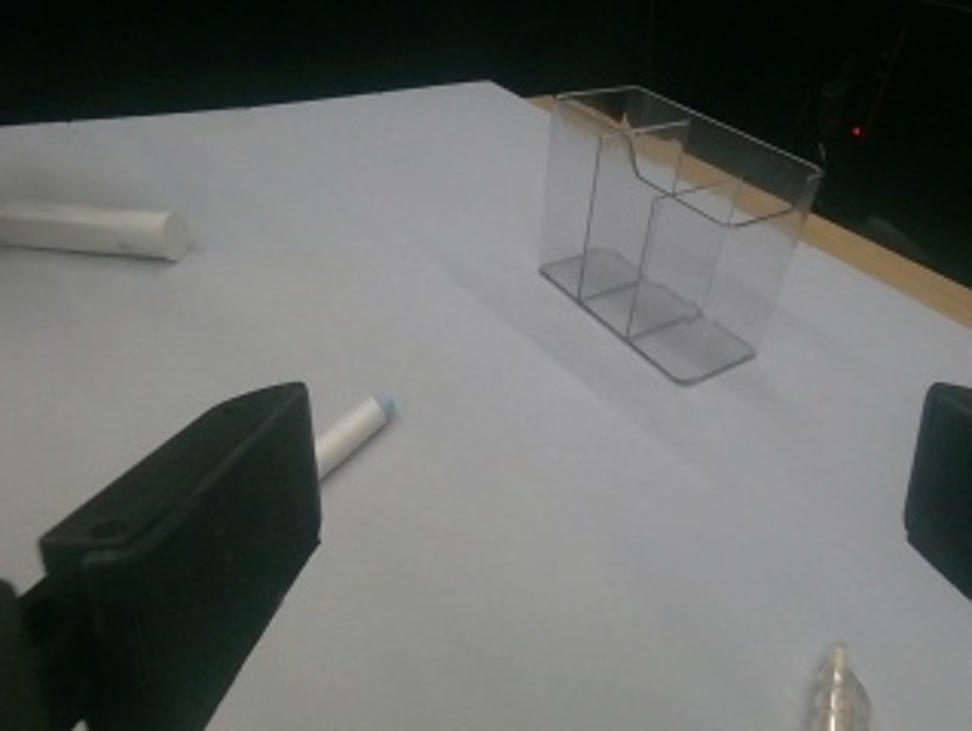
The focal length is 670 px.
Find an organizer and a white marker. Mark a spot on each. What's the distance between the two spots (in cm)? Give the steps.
Organizer: pixel (677, 200), depth ≈ 28.8 cm
White marker: pixel (371, 414), depth ≈ 27.2 cm
Gap in the image plane ≈ 15.8 cm
Depth gap = 28.8 - 27.2 = 1.6 cm
Distance = √(gap in the image plane² + depth gap²) = √(15.8² + 1.6²) = 15.9 cm
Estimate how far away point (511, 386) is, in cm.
31.2
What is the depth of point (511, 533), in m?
0.245
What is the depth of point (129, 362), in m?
0.296
